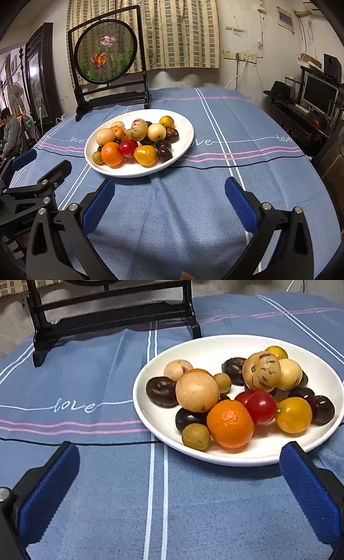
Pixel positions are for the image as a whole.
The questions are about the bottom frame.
From the lens, the spot at (x=314, y=411) is about 23 centimeters away.
The z-distance from the camera to the desk at (x=105, y=519) is 20 centimeters.
The spot at (x=236, y=337) sits deeper in the scene than the spot at (x=142, y=386), by 7 centimeters.
The direct distance between the spot at (x=314, y=411) and the desk at (x=105, y=519) works out to 22 centimeters.
How much farther the spot at (x=6, y=324) is than the spot at (x=126, y=348) from the camera: 65 centimeters.
